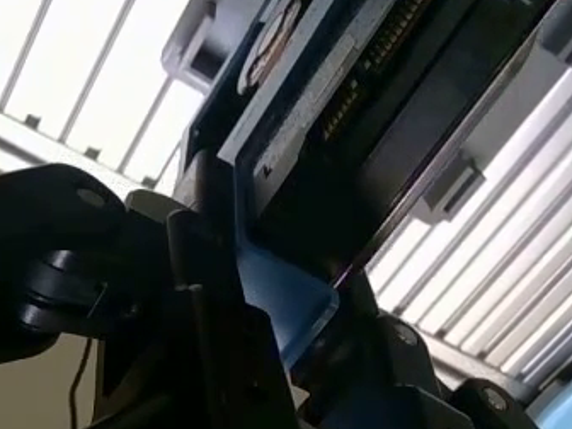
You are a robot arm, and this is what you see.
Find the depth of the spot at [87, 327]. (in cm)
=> 10.1 cm
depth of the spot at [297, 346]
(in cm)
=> 12.5 cm
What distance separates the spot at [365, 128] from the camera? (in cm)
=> 12.8 cm
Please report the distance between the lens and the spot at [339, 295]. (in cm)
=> 13.2 cm
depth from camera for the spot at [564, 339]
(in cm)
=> 50.3 cm
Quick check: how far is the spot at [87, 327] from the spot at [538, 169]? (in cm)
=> 38.9 cm
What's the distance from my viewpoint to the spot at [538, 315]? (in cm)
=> 49.1 cm
